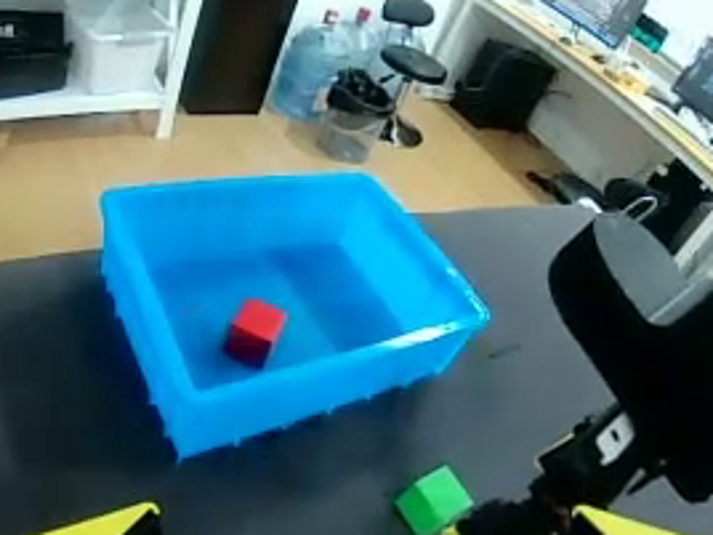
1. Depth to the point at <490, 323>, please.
50.0 cm.
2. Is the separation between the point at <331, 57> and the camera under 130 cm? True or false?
False.
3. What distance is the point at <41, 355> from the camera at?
30.9 cm.
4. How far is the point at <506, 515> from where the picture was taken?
20.3 cm.
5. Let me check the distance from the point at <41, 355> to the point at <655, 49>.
335.5 cm.
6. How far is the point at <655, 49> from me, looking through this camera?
272.5 cm.
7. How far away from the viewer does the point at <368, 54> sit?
227.1 cm.
